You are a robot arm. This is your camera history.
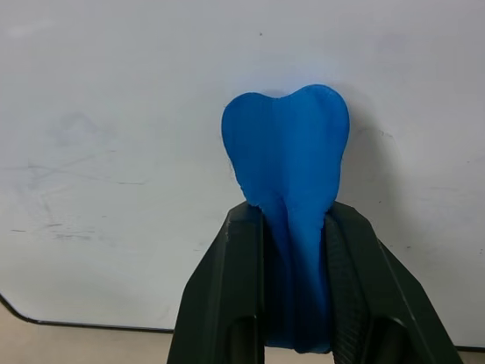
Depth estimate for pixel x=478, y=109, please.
3.7 inches.
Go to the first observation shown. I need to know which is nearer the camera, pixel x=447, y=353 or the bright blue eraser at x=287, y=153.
Pixel x=447, y=353.
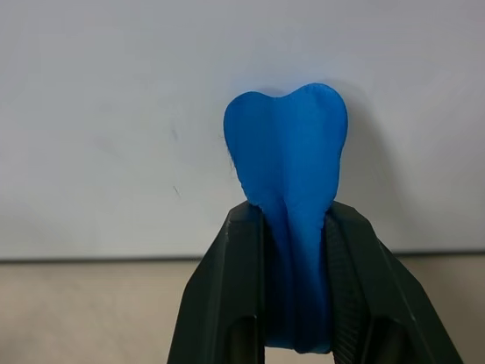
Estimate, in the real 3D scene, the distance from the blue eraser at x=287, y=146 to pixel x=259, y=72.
0.9 inches.
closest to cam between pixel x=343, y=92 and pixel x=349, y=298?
Pixel x=349, y=298.
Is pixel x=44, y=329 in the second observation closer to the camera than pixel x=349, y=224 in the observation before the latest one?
No.
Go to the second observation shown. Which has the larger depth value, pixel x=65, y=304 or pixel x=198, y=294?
Pixel x=65, y=304.
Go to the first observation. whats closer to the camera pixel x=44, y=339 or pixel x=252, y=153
Pixel x=252, y=153.
